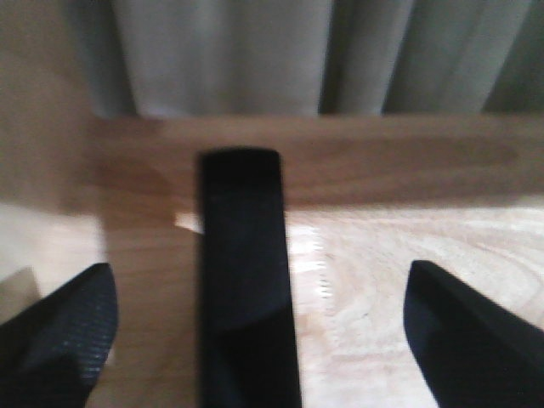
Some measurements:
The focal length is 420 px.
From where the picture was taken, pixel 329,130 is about 300mm away.
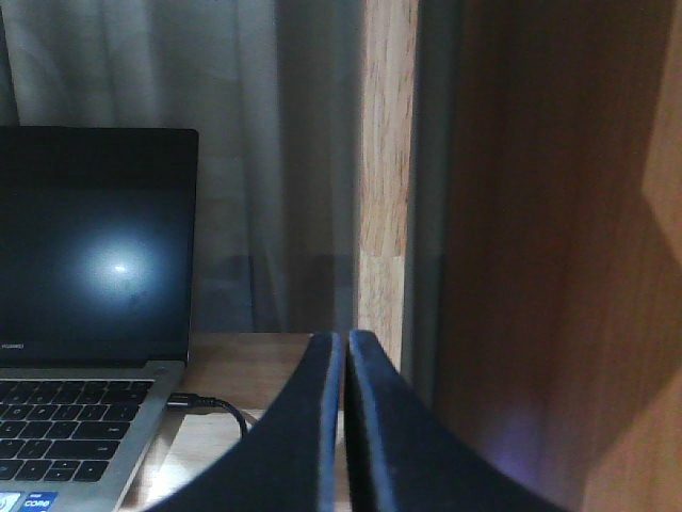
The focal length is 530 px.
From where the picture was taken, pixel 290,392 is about 89mm away.
